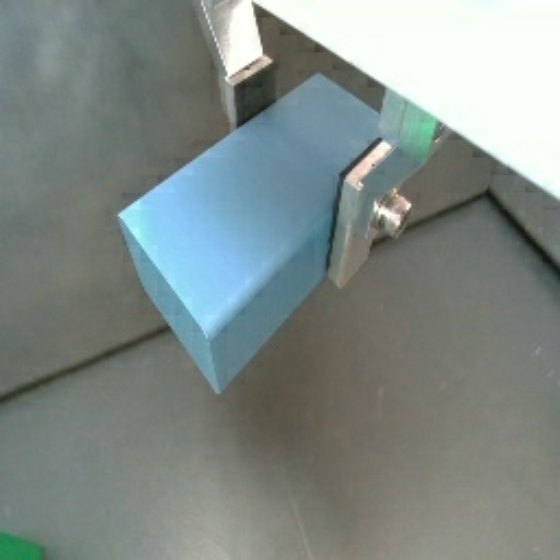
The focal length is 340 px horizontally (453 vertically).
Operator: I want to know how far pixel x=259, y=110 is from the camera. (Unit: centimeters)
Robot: 15.3 cm, roughly.
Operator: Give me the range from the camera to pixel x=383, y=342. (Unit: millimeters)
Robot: 249 mm from the camera.
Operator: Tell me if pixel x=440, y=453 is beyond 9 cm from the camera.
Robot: yes
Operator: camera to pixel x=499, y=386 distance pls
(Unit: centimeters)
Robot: It's about 23.2 cm away.
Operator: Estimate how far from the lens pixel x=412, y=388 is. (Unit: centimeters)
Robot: I'd estimate 23.2 cm.
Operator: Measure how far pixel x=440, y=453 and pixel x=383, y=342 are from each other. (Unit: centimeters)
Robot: Approximately 6.5 cm.
